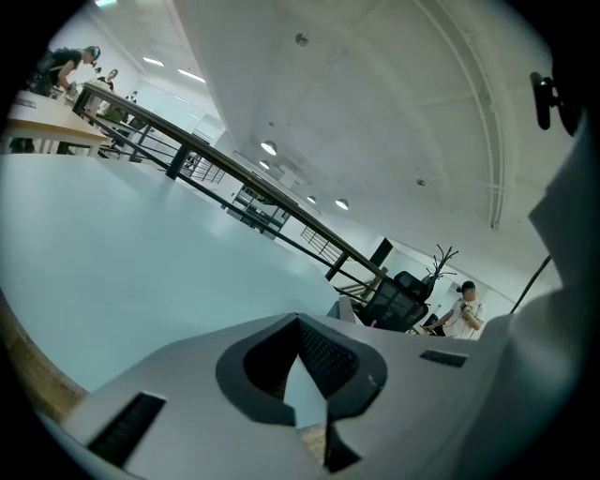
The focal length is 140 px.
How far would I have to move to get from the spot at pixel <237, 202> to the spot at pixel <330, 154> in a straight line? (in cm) My estimate is 537.8 cm.
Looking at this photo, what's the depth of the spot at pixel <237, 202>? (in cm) 710.0 cm or so.
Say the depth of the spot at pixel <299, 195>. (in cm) 714.9 cm.
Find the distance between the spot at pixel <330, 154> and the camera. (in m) I'd estimate 3.850 m.
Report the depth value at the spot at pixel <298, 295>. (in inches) About 17.7 in from the camera.
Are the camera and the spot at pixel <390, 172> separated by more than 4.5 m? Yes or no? no
